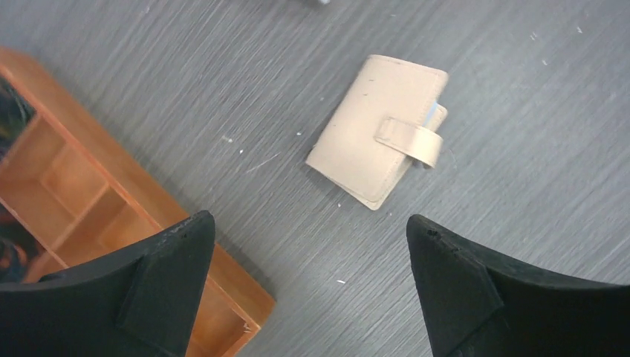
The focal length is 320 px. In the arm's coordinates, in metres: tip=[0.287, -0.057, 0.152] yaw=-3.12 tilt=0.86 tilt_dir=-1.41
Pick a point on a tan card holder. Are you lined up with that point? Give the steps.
Tan card holder: pixel (379, 135)
Spot straight below the gripper: (336, 197)
Error right in the picture ≈ 0.035 m
Error up in the picture ≈ 0.048 m
Picture right, in the arm's axes = (cos(yaw), sin(yaw)) = (cos(-3.12), sin(-3.12)) = (-1.000, -0.022)
Picture up, in the arm's axes = (-sin(yaw), cos(yaw)) = (0.022, -1.000)
Move = error right × picture right + error up × picture up = 0.035 × (-1.000, -0.022) + 0.048 × (0.022, -1.000) = (-0.034, -0.049) m
Target = tip + move = (0.287, -0.057) + (-0.034, -0.049) = (0.253, -0.106) m
Length of the move = √((-0.034)² + (-0.049)²) = 0.060 m
Lined up (within 0.02 m)? 0.060 ≥ 0.02, so no
